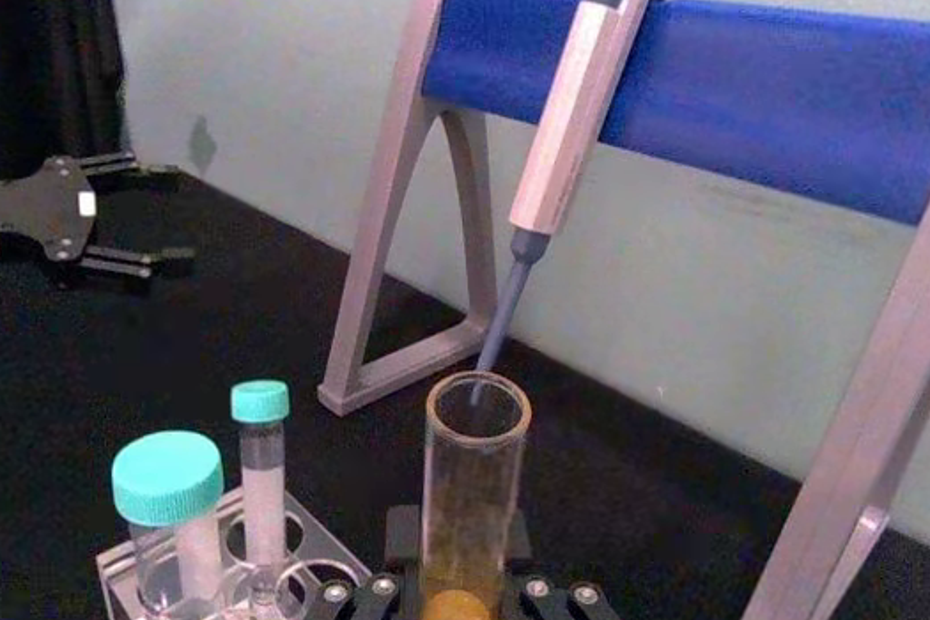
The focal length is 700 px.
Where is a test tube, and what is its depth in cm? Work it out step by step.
Location: (259, 403)
Edges: (260, 381), (260, 604)
Apparent size = 604 - 381 = 223 px
True size ≈ 8.4 cm
Distance = focal length * true size / apparent size = 700 * 8.4 / 223 = 26.4 cm
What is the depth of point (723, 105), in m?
0.287
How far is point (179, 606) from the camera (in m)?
0.240
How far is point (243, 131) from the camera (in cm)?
78.0
